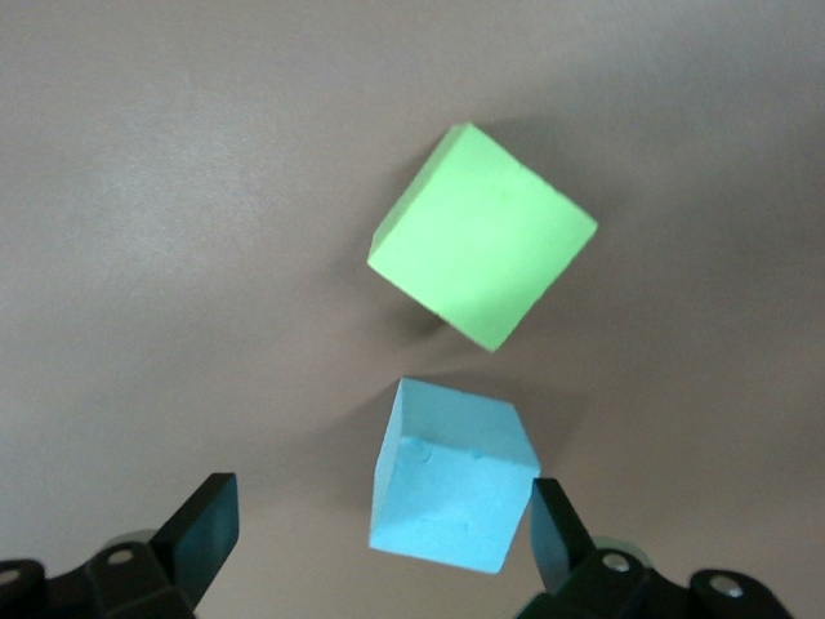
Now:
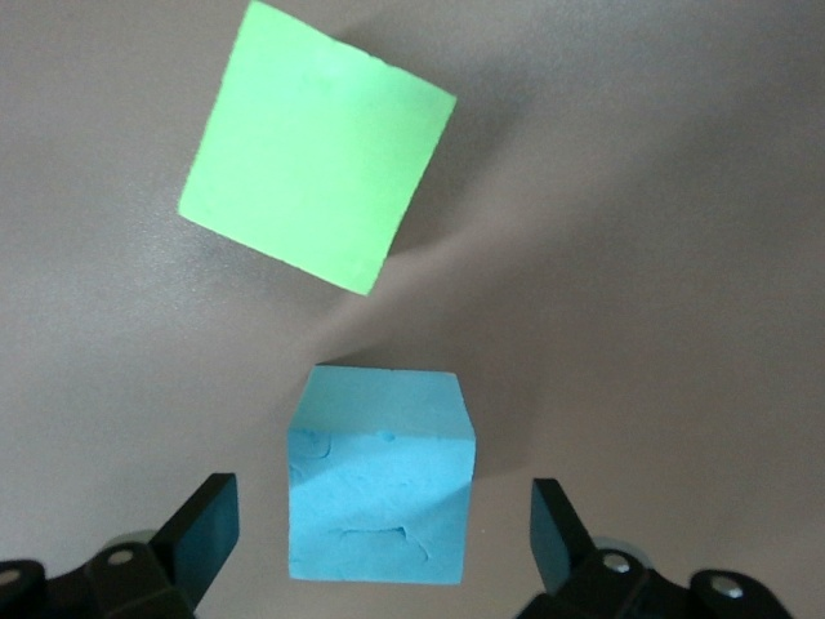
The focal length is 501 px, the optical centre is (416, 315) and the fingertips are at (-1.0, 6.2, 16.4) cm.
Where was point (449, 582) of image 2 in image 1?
[490, 570]
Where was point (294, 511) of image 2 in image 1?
[388, 496]
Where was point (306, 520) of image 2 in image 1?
[396, 504]
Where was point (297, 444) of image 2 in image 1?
[406, 448]
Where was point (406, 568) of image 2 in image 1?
[461, 554]
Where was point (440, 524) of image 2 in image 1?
[496, 526]
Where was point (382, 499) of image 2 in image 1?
[458, 500]
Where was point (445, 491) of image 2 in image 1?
[507, 503]
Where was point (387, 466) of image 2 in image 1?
[469, 476]
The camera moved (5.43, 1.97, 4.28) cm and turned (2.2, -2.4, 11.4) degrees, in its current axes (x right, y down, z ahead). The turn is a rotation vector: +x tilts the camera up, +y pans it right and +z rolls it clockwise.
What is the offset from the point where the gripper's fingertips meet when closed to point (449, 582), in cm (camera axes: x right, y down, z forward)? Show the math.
In image 1: (490, 570)
Lens distortion: small
With the camera's turn undone = (490, 570) rotated by (-2.2, 2.4, -11.4) degrees = (566, 575)
Shift in x = 566 - 449 = 117 px
Pixels from centre = 566 - 416 = 150 px
Depth = (focal length · move right - pixels from centre · move ahead) / shift = (501 · 5.43 - 150 · 4.28) / 117 = (2720.43 - 642) / 117 = 2078.43 / 117 = 17.8 cm
Right of the camera = (x - centre x) · depth / focal length = (449 - 416) · 17.8 / 501 = 1.2 cm
Down from the camera = (y - centre y) · depth / focal length = (582 - 315) · 17.8 / 501 = 9.5 cm
From the fingertips = (right, down, depth) - fingertips = (1.2, 9.5, 17.8) - (-1.0, 6.2, 16.4) = (2.2, 3.3, 1.4) cm
Is that point where the fingertips would close? no
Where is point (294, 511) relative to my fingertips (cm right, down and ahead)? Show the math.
In image 1: (388, 496)
Lens distortion: small
With the camera's turn undone = (388, 496) rotated by (-2.2, 2.4, -11.4) degrees = (447, 518)
Shift in x = 447 - 294 = 153 px
Pixels from centre = 447 - 416 = 31 px
Depth = (focal length · move right - pixels from centre · move ahead) / shift = (501 · 5.43 - 31 · 4.28) / 153 = (2720.43 - 132.68) / 153 = 2587.75 / 153 = 16.9 cm
Right of the camera = (x - centre x) · depth / focal length = (294 - 416) · 16.9 / 501 = -4.1 cm
Down from the camera = (y - centre y) · depth / focal length = (511 - 315) · 16.9 / 501 = 6.6 cm
From the fingertips = (right, down, depth) - fingertips = (-4.1, 6.6, 16.9) - (-1.0, 6.2, 16.4) = (-3.1, 0.4, 0.5) cm
Is that point where the fingertips would close? maybe
